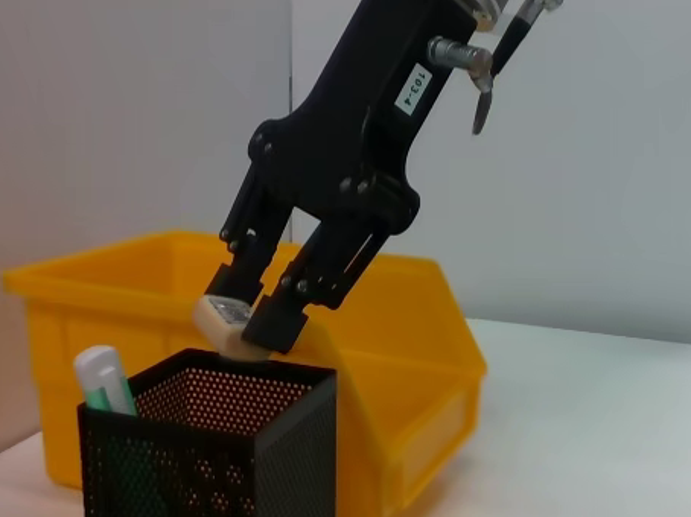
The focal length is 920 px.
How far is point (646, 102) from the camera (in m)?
0.804
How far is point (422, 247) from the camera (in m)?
0.876
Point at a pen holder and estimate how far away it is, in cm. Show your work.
Position in the image: (209, 488)
Endpoints: (84, 495), (334, 495)
Apparent span = 334 - 84 = 250 px
True span ≈ 9.7 cm
Depth = focal length × true span / apparent span = 920 × 9.7 / 250 = 35.7 cm
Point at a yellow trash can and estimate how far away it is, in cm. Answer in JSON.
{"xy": [401, 348], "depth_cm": 54.7}
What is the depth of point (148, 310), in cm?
44.4
